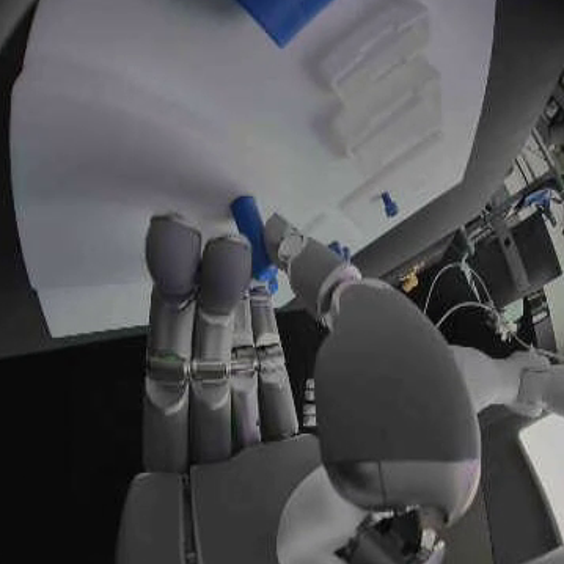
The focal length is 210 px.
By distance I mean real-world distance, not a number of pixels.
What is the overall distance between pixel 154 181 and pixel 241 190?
0.054 meters

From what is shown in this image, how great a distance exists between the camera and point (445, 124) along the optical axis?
0.432 ft

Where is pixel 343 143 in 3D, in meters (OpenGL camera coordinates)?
(0.039, 0.075, -0.129)

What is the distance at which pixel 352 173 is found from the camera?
0.161 m

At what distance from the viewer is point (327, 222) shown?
21.4cm

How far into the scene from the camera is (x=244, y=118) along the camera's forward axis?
0.093 metres

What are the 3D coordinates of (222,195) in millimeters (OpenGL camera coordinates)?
(-37, 44, -129)

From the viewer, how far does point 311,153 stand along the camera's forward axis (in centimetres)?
12.9

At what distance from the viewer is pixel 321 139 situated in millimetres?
120

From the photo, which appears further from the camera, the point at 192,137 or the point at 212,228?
the point at 212,228

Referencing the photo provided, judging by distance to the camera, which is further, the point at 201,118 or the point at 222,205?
the point at 222,205

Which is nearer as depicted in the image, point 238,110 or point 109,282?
point 238,110

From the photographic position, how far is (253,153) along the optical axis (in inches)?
4.42

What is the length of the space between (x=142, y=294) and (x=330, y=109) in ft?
0.621

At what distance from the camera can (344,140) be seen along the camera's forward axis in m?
0.127

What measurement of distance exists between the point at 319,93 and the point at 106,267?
157mm

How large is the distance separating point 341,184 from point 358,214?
6.1 cm

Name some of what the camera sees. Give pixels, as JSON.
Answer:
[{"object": "small blue peg", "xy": [252, 238]}, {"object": "board", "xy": [131, 112]}]
